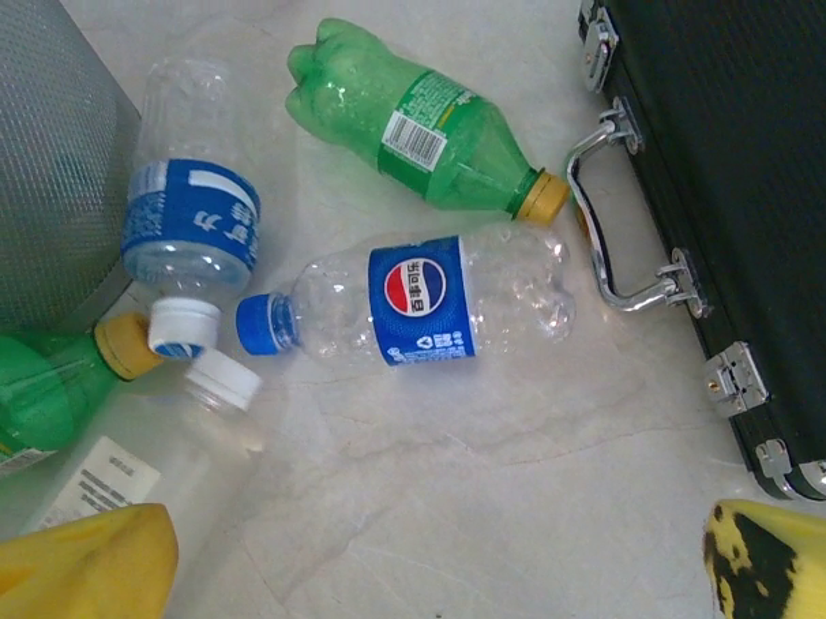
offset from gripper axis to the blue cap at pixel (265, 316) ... left 81 millimetres, down 35 millimetres
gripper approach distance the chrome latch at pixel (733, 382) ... 127 millimetres
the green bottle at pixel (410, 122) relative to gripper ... left 12 millimetres, up 48 millimetres, forward 213 millimetres
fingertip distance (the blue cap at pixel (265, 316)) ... 185 millimetres
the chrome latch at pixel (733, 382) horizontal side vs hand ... right
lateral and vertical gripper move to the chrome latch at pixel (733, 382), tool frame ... right 128 millimetres, down 49 millimetres
